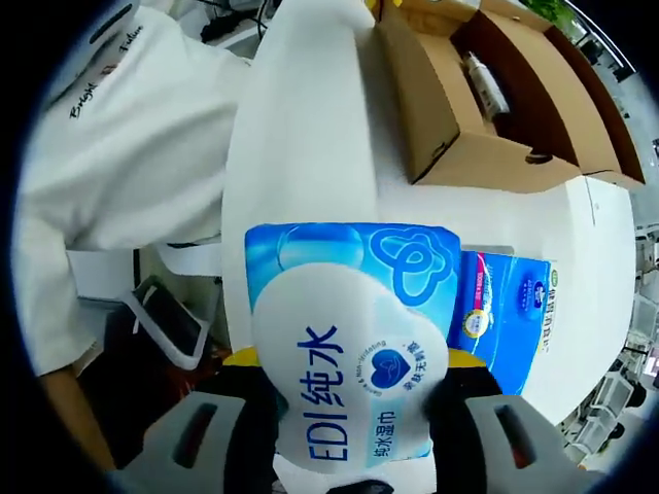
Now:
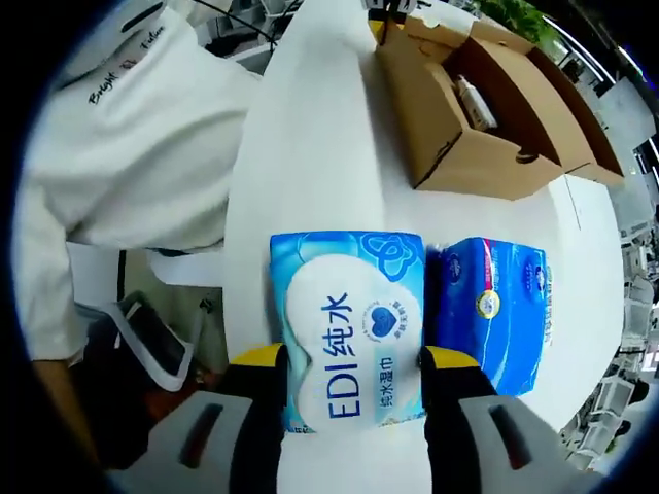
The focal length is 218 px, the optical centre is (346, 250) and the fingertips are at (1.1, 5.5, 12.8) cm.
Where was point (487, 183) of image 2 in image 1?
[494, 180]
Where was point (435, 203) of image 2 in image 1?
[436, 197]
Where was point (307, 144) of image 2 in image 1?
[298, 137]
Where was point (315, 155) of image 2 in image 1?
[306, 149]
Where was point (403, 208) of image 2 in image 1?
[399, 204]
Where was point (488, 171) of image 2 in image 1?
[494, 170]
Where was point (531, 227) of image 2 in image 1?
[541, 224]
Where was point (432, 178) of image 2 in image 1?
[430, 176]
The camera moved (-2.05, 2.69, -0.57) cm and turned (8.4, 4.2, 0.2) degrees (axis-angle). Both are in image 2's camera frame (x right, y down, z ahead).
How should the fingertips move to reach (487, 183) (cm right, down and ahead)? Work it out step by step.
In image 1: (494, 180)
Lens distortion: noticeable, but triangulation still works here
With the camera's turn undone = (494, 180) rotated by (-8.4, -4.2, -0.2) degrees = (467, 216)
Parallax in y = 216 - 183 = 33 px
Pixels from centre = 216 - 250 = -34 px
Depth = (focal length * move down - pixels from centre * move ahead) / parallax = (218 * 2.69 - (-34) * (-0.57)) / 33 = (586.42 - 19.38) / 33 = 567.04 / 33 = 17.2 cm
Right of the camera: about 13.7 cm
Down from the camera: about -6.5 cm
From the fingertips = (right, down, depth) - fingertips = (13.7, -6.5, 17.2) - (1.1, 5.5, 12.8) = (12.6, -12.0, 4.4) cm
Between the fingers? no
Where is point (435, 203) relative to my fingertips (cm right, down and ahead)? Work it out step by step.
In image 1: (436, 197)
Lens distortion: small
With the camera's turn undone = (436, 197) rotated by (-8.4, -4.2, -0.2) degrees = (416, 231)
Parallax in y = 231 - 203 = 28 px
Pixels from centre = 231 - 250 = -19 px
Depth = (focal length * move down - pixels from centre * move ahead) / parallax = (218 * 2.69 - (-19) * (-0.57)) / 28 = (586.42 - 10.83) / 28 = 575.59 / 28 = 20.6 cm
Right of the camera: about 9.0 cm
Down from the camera: about -4.8 cm
From the fingertips = (right, down, depth) - fingertips = (9.0, -4.8, 20.6) - (1.1, 5.5, 12.8) = (7.9, -10.3, 7.8) cm
Between the fingers? no
